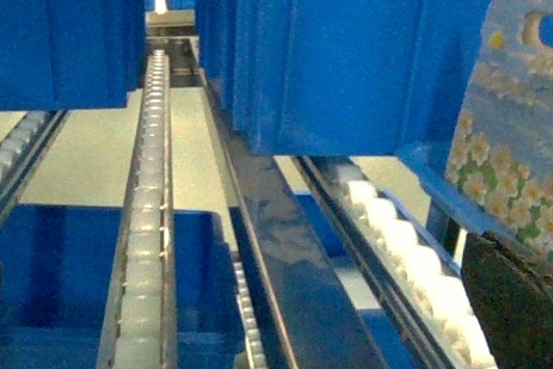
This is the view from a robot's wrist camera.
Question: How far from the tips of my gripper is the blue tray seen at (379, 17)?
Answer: approx. 363 millimeters

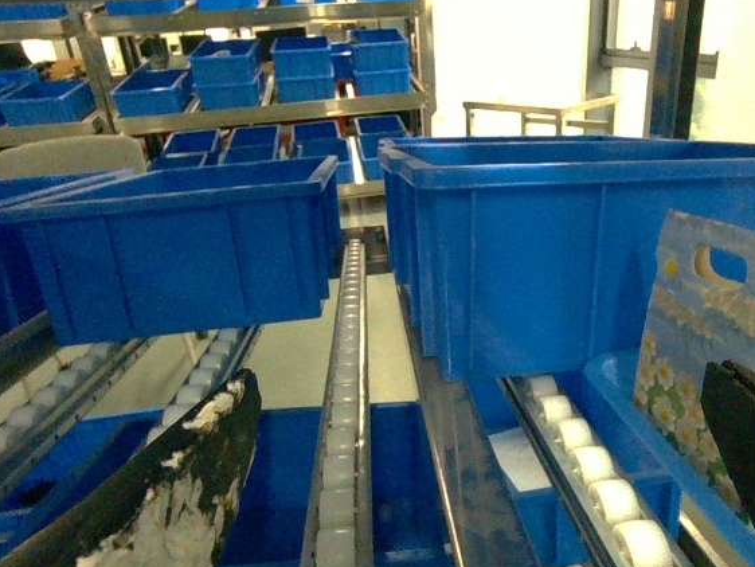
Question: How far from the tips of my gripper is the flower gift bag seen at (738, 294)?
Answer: approx. 244 millimeters

